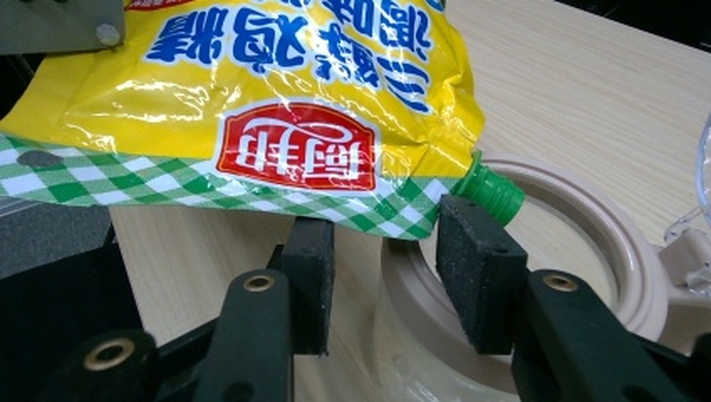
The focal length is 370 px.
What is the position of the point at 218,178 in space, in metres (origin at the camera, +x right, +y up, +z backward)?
(-0.035, 0.006, -0.094)

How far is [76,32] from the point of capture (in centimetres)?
9.5

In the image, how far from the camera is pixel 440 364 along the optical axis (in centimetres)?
10.1

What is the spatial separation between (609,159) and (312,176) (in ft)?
0.915

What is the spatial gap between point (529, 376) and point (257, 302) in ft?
0.167

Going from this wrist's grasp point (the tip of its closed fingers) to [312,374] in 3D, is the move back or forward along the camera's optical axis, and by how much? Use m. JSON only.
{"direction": "forward", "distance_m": 0.058}

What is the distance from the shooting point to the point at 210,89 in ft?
0.318

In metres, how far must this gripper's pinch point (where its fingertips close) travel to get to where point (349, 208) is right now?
0.027

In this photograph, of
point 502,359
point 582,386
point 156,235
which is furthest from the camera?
point 156,235

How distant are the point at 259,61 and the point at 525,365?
0.095 meters

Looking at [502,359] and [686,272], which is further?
[686,272]

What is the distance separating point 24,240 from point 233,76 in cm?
128.1

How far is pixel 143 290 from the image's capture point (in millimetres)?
199

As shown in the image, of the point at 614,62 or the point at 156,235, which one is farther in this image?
the point at 614,62

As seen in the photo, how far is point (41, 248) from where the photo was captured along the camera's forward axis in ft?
3.249

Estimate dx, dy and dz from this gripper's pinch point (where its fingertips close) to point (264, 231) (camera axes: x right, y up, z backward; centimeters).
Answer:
(-6.6, -1.3, -11.5)

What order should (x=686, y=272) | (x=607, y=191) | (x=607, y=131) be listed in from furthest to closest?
1. (x=607, y=131)
2. (x=607, y=191)
3. (x=686, y=272)

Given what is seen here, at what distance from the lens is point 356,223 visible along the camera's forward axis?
0.088 m

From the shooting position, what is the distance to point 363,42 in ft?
0.361

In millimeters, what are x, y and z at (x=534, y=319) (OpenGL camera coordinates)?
(31, -20, -62)

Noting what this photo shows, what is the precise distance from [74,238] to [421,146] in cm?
121.8

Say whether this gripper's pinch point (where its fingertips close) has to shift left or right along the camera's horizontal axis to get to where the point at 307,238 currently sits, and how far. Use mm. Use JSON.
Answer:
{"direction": "left", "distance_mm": 19}

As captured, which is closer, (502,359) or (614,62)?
(502,359)

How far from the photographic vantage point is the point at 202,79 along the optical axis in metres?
0.097

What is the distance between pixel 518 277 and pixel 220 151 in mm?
76

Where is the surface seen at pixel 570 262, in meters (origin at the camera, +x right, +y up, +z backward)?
(0.128, -0.037, -0.216)

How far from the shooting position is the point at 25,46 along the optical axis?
0.094m
